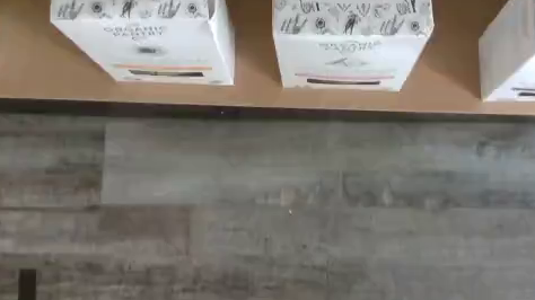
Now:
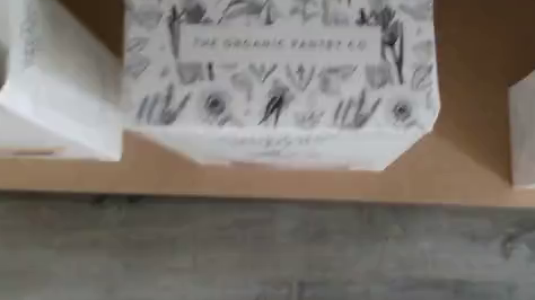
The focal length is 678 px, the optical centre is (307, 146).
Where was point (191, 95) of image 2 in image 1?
[307, 19]
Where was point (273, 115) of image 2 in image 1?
[350, 28]
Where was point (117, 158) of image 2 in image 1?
[232, 82]
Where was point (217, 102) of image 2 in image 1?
[321, 22]
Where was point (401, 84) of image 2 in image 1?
[414, 12]
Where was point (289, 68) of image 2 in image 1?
[357, 5]
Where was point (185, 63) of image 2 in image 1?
[304, 3]
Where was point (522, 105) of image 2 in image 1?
[485, 46]
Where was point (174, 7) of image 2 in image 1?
out of view
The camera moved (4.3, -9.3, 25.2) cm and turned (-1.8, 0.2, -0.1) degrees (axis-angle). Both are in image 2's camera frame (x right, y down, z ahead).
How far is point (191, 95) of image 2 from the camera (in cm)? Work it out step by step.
Match in image 1: (307, 19)
Lens distortion: small
Corrected for the turn = (307, 19) rotated by (1.8, -0.2, 0.1) degrees = (305, -3)
Shift in x = 305 - 191 = 114 px
Pixels from centre = 305 - 307 = -2 px
Depth = (focal length * move right - pixels from centre * move ahead) / shift = (678 * 4.3 - (-2) * 25.2) / 114 = (2915.4 - (-50.4)) / 114 = 2965.8 / 114 = 26.0 cm
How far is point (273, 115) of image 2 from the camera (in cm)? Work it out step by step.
Match in image 1: (350, 28)
Lens distortion: small
Corrected for the turn = (350, 28) rotated by (1.8, -0.2, 0.1) degrees = (348, 6)
Shift in y = 6 - 115 = -109 px
Pixels from centre = 6 - 146 = -140 px
Depth = (focal length * move down - pixels from centre * move ahead) / shift = (678 * (-9.3) - (-140) * 25.2) / (-109) = (-6305.4 - (-3528)) / (-109) = -2777.4 / (-109) = 25.5 cm
